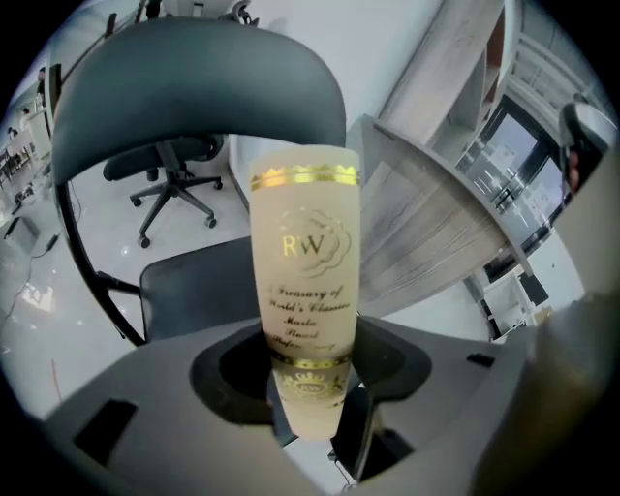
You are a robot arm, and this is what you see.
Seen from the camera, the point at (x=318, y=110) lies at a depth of 170 mm.
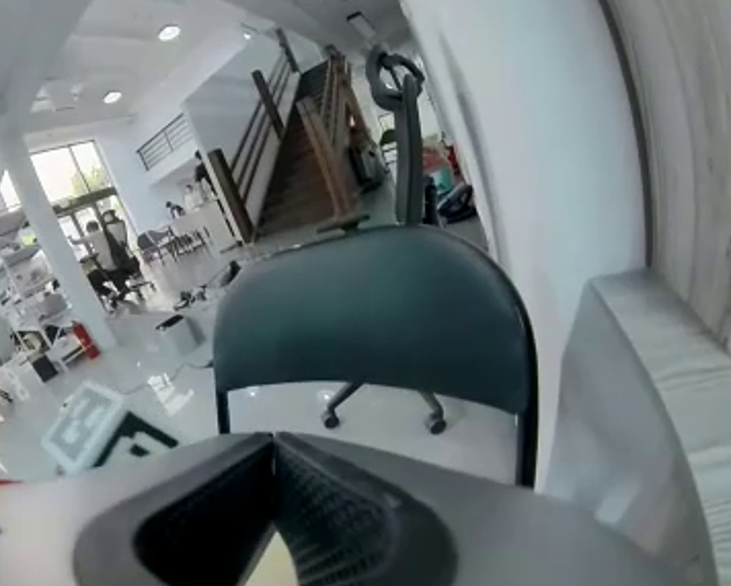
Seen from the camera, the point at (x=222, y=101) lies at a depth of 3190 mm.
